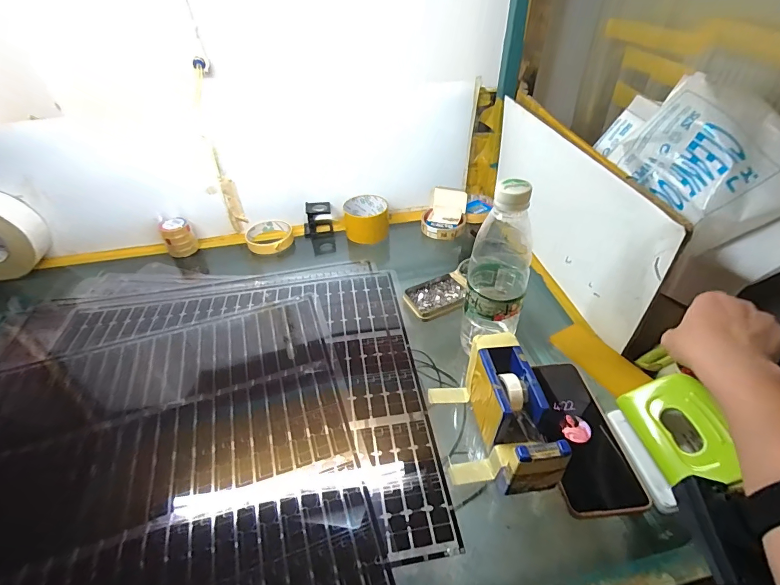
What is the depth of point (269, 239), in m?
0.68
